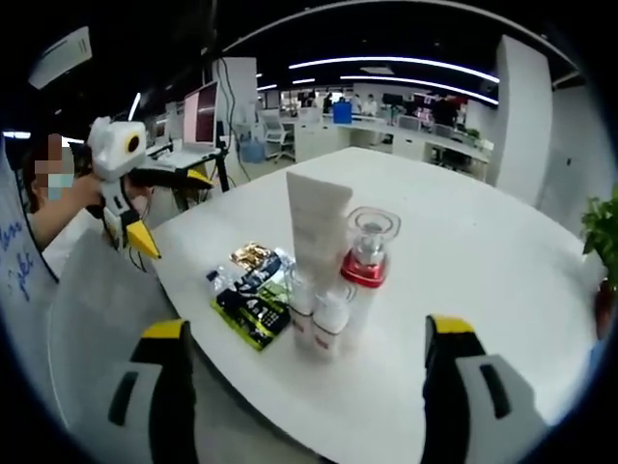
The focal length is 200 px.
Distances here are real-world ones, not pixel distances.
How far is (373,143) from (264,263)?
11.959 ft

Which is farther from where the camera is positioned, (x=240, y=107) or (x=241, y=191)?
(x=240, y=107)

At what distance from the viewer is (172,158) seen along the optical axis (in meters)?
0.616

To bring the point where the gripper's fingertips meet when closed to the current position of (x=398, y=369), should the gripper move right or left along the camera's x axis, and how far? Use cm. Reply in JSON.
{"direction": "right", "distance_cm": 9.4}

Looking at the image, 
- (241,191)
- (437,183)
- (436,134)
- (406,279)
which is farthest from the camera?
(436,134)

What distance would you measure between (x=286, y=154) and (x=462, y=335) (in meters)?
3.543

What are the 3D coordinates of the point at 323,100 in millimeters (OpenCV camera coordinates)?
(341, -2725, 3594)

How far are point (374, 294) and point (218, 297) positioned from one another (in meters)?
0.231

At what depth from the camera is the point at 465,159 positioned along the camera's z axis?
7.029 ft

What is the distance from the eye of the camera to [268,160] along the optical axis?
3.378m

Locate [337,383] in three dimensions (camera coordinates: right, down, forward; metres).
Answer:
(0.033, 0.166, 0.174)

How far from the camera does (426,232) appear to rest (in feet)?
1.303

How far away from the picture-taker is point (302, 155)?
297.8 centimetres

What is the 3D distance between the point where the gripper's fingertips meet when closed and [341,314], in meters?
0.025

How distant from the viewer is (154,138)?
1.130 m

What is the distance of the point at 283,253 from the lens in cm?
35.7

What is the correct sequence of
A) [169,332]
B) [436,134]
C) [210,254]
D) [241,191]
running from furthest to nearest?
1. [436,134]
2. [241,191]
3. [210,254]
4. [169,332]

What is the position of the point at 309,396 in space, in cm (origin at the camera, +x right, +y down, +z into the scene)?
(0.2, 17.5, 16.1)

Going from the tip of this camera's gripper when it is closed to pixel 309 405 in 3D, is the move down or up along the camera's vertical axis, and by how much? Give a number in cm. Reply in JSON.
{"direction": "down", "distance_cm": 12.6}

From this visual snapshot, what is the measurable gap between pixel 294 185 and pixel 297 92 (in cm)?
562.9

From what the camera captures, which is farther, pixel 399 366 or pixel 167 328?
pixel 399 366

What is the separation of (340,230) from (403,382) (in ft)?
0.627

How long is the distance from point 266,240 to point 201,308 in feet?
0.605

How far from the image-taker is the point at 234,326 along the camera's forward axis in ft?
0.773

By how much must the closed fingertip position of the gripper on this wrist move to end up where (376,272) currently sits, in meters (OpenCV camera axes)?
(0.040, -0.024, 0.017)

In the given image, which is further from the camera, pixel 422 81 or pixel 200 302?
pixel 422 81

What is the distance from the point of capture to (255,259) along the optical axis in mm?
347
